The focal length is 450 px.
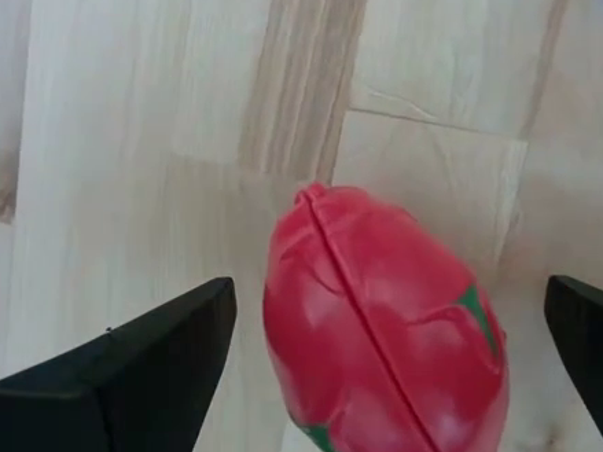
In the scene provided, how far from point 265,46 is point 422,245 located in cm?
7.0

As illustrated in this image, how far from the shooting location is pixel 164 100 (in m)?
0.126

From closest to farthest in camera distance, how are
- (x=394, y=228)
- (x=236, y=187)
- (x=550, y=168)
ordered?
1. (x=394, y=228)
2. (x=550, y=168)
3. (x=236, y=187)

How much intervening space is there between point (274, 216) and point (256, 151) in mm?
18

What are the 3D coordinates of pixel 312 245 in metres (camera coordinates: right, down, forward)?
(0.002, 0.004, 0.083)

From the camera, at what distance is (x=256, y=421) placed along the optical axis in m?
0.134

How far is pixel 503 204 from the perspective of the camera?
108mm

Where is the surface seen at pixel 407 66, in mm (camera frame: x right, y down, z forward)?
(27, -40, 109)

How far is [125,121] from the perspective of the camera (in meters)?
0.130

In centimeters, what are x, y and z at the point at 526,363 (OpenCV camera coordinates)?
(6.0, 3.6, 11.2)

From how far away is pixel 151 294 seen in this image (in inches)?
5.34

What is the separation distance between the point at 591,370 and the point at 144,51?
0.438 feet

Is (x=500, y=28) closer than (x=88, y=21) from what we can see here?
Yes

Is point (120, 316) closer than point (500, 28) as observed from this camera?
No

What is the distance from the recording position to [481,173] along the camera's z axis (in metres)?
0.108

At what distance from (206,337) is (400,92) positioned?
7.4 centimetres

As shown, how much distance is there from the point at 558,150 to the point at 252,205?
0.081 metres

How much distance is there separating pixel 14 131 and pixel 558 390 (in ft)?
0.559

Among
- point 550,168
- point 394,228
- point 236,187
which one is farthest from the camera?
point 236,187

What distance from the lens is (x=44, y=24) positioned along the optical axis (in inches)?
5.16

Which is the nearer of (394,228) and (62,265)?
(394,228)

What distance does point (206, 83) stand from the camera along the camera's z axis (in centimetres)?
12.2

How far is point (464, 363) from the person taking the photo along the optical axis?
0.074 m
